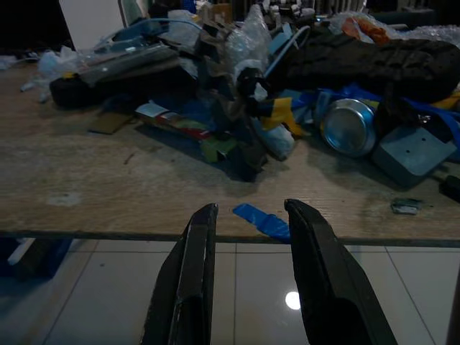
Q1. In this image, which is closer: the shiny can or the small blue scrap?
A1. small blue scrap

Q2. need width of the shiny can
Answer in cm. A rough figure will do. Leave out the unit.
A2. 6

